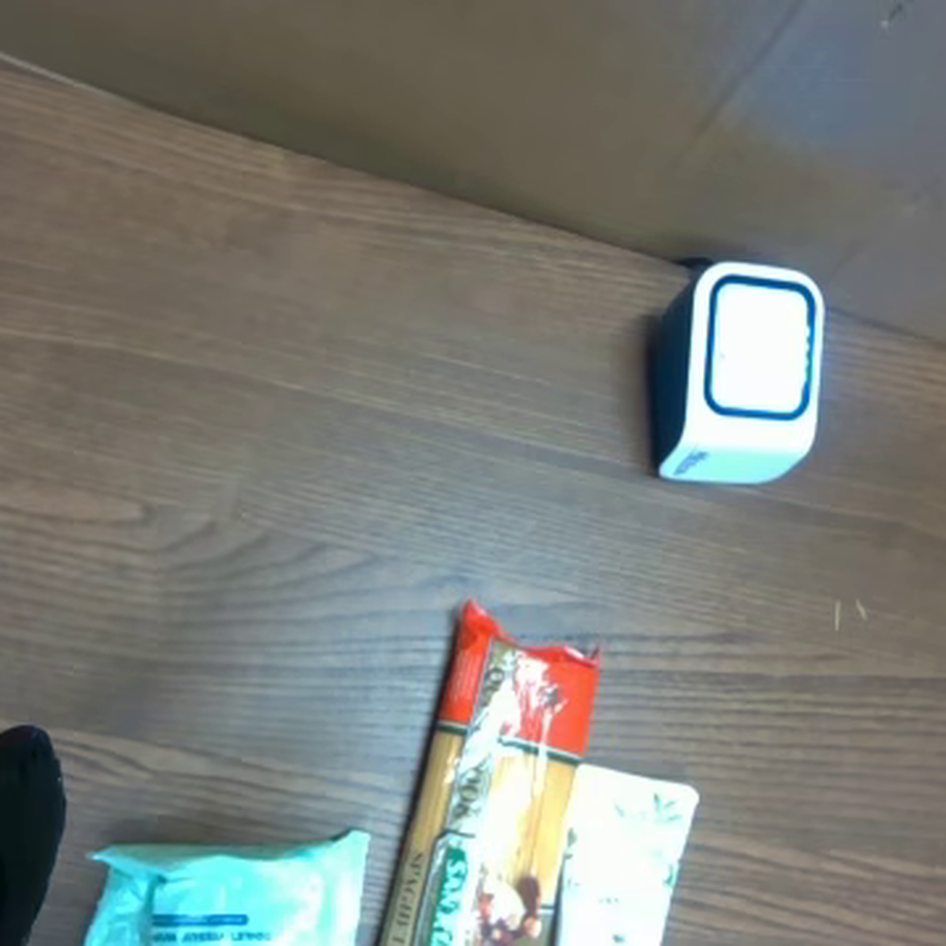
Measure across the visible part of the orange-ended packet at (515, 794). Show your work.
Real size: about 7.7 cm
Endpoints: (426, 773), (567, 807)
Apparent size = sqrt((567 - 426)^2 + (807 - 773)^2) = 145 px
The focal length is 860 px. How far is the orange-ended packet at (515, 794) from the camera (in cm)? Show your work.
Depth = focal length * real size / apparent size = 860 * 7.7 / 145 = 45.7 cm
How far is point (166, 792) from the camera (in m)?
0.44
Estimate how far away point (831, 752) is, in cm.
53.7
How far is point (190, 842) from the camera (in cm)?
43.4
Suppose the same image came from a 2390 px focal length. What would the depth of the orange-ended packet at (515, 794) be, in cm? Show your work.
Depth = focal length * real size / apparent size = 2390 * 7.7 / 145 = 126.9 cm
